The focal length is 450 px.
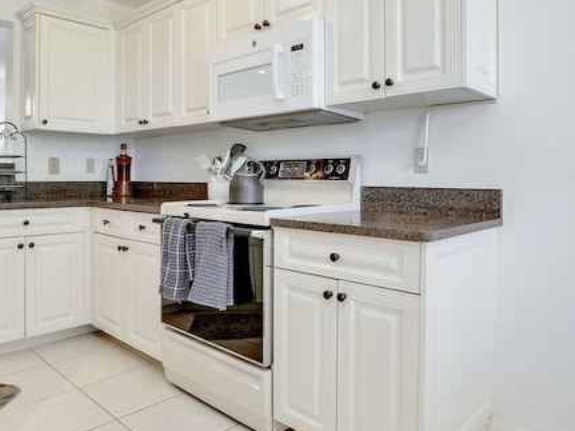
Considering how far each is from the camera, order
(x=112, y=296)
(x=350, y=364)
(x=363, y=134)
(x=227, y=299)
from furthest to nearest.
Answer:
(x=112, y=296), (x=363, y=134), (x=227, y=299), (x=350, y=364)

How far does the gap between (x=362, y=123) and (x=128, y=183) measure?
2.02 meters

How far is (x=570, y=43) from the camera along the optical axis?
5.23 feet

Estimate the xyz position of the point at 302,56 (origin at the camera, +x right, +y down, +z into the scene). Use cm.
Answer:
(6, -69, 191)

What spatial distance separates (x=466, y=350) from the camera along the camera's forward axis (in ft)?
5.32

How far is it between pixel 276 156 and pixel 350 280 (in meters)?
1.20

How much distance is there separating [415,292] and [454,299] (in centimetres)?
24

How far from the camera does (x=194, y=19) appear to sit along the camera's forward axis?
252cm

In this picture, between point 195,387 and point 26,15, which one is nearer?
point 195,387

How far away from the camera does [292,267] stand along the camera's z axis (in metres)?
1.68

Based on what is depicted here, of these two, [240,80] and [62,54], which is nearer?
[240,80]

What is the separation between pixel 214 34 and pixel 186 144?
3.13 ft

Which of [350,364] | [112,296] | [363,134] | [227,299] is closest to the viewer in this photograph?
[350,364]

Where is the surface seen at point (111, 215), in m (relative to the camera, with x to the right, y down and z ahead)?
(-1.03, -0.01, 2.67)

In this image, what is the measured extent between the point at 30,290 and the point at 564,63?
114 inches

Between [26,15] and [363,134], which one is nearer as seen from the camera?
[363,134]

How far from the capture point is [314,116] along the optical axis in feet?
6.86

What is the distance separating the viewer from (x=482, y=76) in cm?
164

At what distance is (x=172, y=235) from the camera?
2025 millimetres

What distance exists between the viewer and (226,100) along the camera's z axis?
7.52ft

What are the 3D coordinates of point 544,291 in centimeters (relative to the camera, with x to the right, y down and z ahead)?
(97, 28, 173)

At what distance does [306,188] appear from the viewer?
2.35 m

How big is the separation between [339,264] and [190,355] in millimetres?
962
